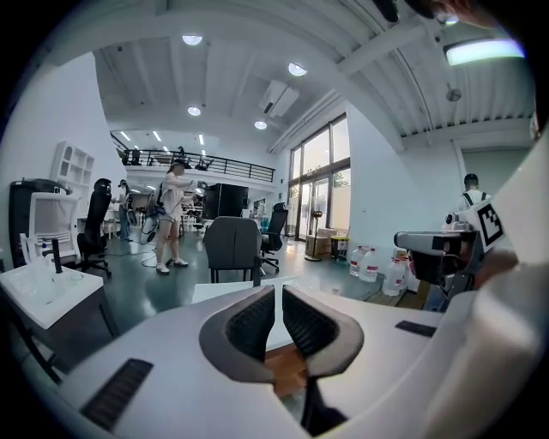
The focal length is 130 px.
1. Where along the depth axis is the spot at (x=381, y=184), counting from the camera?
2.21 m
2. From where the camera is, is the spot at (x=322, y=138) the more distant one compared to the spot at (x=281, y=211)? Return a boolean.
true
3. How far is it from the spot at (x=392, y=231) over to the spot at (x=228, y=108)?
7.27 m
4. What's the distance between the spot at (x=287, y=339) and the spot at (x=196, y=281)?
1.58 m
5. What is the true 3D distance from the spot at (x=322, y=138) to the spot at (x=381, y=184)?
3.14 m
